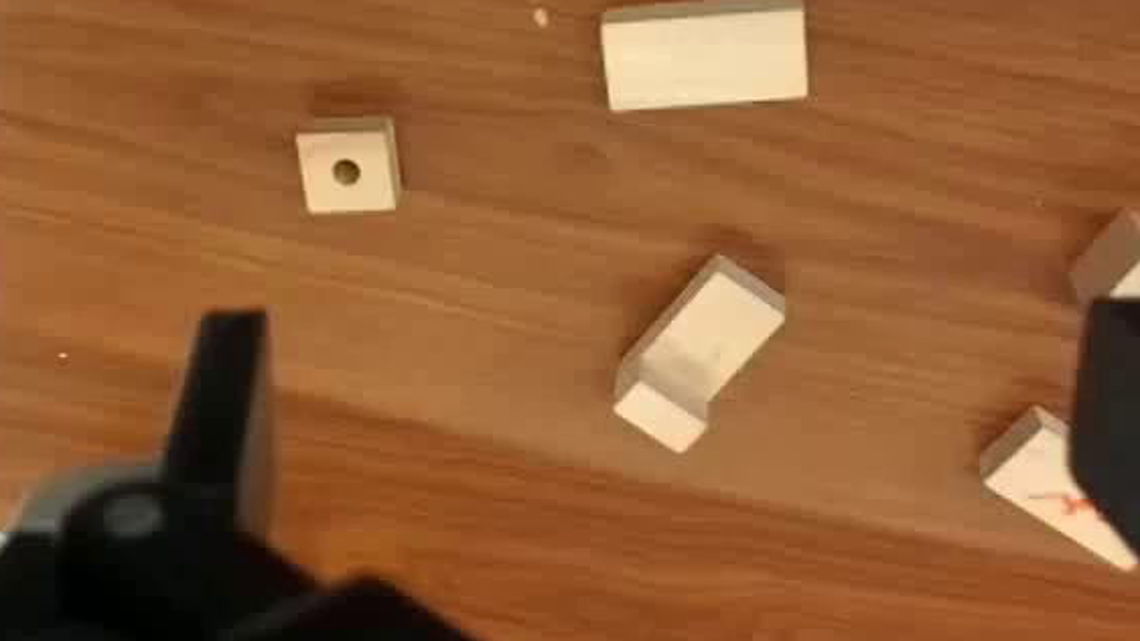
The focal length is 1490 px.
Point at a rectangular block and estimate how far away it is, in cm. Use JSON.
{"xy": [713, 51], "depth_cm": 44.0}
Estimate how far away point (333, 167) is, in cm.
49.2
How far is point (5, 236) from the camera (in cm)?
54.4
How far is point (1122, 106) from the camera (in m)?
0.453
